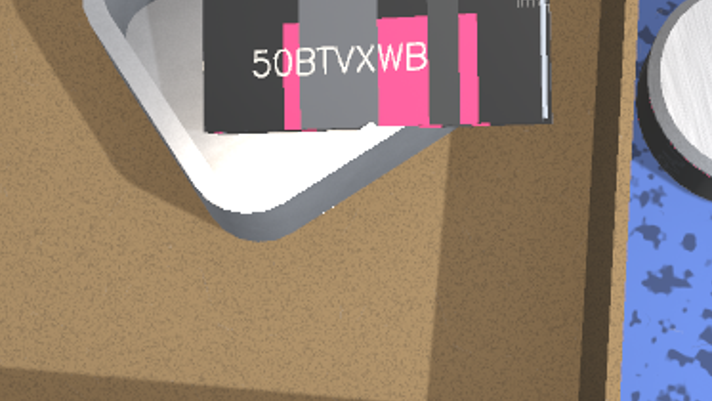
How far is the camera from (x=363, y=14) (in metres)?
0.480

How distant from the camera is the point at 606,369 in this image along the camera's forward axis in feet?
1.403

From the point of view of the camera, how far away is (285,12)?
0.490 m

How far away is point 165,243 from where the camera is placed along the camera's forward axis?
51.6 cm

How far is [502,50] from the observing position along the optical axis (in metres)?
0.463

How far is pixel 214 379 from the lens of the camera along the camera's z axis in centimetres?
50.1

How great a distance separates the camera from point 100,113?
530mm
